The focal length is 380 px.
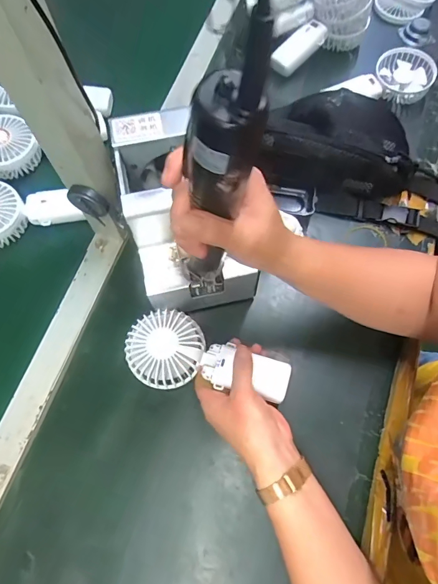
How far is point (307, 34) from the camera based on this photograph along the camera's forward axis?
59.1 cm

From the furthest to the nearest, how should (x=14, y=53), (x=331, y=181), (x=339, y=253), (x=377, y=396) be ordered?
(x=331, y=181) > (x=377, y=396) > (x=339, y=253) > (x=14, y=53)

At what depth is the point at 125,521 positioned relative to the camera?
394 millimetres

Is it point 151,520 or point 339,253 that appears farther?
point 151,520

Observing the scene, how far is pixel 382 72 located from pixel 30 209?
55.2cm

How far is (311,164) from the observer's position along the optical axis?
0.50 m

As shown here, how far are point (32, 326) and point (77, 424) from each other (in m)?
0.43

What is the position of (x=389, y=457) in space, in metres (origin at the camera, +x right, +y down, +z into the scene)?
(0.189, 0.183, 0.404)

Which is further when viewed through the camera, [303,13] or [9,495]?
[303,13]

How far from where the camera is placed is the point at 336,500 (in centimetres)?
40.1

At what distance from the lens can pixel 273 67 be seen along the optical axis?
0.59m

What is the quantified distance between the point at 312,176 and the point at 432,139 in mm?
211

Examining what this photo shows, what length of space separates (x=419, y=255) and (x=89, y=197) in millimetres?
353

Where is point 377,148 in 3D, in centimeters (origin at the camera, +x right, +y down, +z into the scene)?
(20.5, -18.1, 48.2)

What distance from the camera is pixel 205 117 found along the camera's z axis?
18.8 cm

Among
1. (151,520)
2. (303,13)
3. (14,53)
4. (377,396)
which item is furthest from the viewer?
(303,13)

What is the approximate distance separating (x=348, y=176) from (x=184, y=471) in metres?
0.41

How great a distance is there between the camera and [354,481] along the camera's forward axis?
15.90 inches

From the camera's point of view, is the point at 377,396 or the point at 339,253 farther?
the point at 377,396

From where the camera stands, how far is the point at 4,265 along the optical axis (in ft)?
2.54

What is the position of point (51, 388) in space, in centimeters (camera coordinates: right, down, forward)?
(-19.2, 11.3, 44.6)

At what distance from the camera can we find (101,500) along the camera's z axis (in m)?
0.40

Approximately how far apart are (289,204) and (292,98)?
20.1 centimetres
